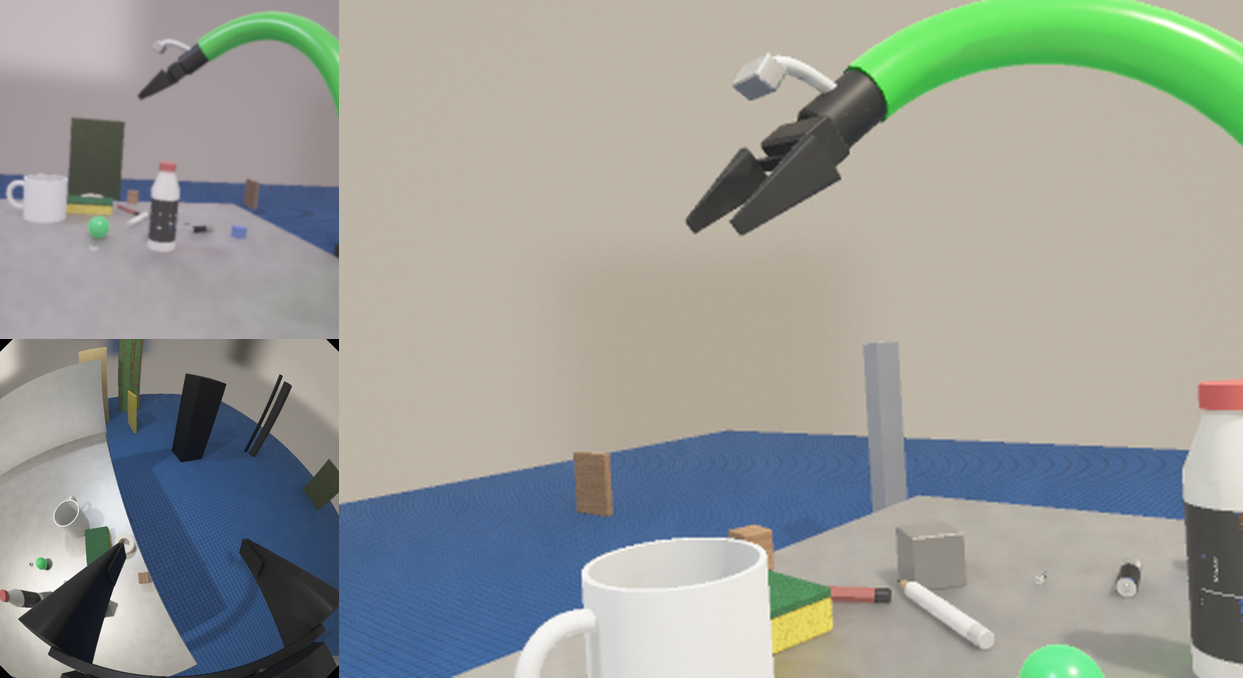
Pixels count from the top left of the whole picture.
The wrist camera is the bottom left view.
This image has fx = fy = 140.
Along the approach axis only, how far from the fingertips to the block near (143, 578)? 6.0 inches.
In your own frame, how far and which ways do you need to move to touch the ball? Left 15.3 inches, down 6.7 inches and forward 4.5 inches.
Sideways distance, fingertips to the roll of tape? Left 5.1 inches.
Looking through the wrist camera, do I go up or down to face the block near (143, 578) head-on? Down.
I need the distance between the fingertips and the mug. 17.3 inches.
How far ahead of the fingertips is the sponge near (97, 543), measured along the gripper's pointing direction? 8.2 inches.
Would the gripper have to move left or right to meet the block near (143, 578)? Left.
